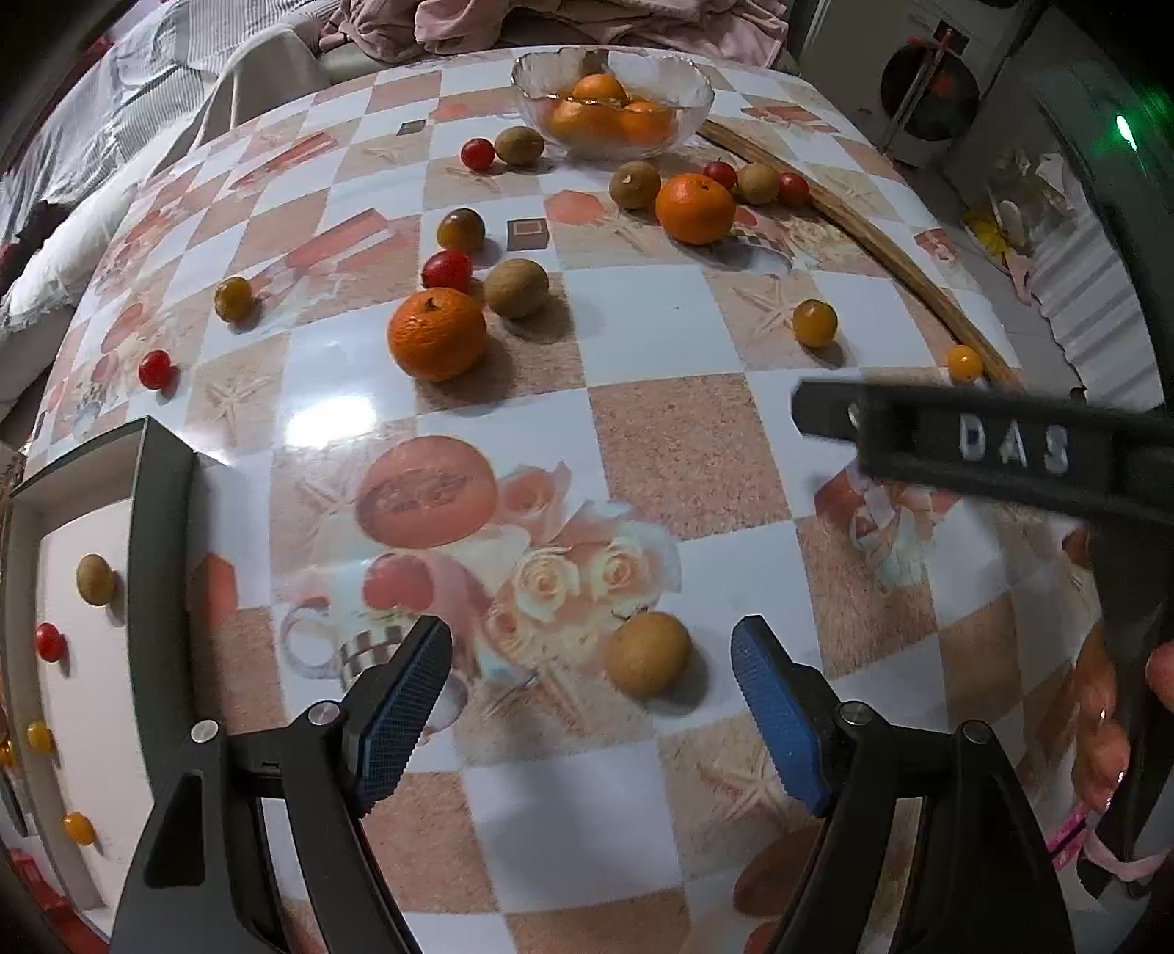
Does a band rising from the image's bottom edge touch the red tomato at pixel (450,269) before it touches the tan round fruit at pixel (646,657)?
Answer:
no
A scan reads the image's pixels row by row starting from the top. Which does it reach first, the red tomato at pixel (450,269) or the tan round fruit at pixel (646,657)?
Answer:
the red tomato
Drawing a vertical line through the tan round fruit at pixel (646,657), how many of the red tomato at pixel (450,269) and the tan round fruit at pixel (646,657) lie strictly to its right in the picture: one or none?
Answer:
none
